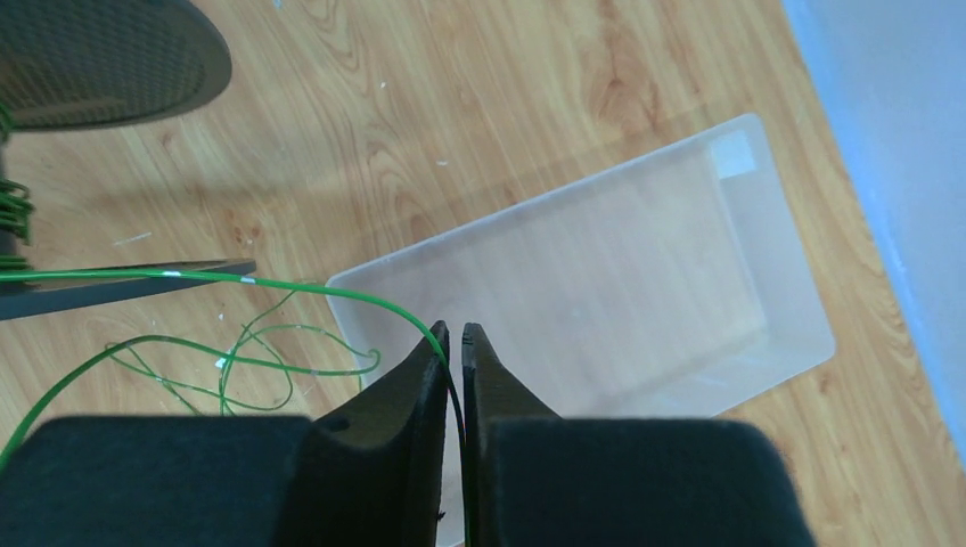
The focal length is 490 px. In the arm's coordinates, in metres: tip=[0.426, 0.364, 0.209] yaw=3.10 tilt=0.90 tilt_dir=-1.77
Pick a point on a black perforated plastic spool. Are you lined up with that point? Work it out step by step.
Black perforated plastic spool: pixel (108, 62)
Spot straight below the gripper: (418, 305)
Gap right in the image ≈ -0.098 m
Gap up in the image ≈ 0.076 m
Image right, in the arm's axes = (cos(yaw), sin(yaw)) = (cos(3.10), sin(3.10)) = (-0.999, 0.042)
Image up, in the arm's axes = (-sin(yaw), cos(yaw)) = (-0.042, -0.999)
Move = gap right * image right + gap up * image up = -0.098 * (-0.999, 0.042) + 0.076 * (-0.042, -0.999) = (0.095, -0.080) m
Target = tip + move = (0.426, 0.364) + (0.095, -0.080) = (0.521, 0.284) m
Length of the move = sqrt(0.095^2 + (-0.080)^2) = 0.124 m
Lined up (within 0.02 m)? 0.124 >= 0.02, so no
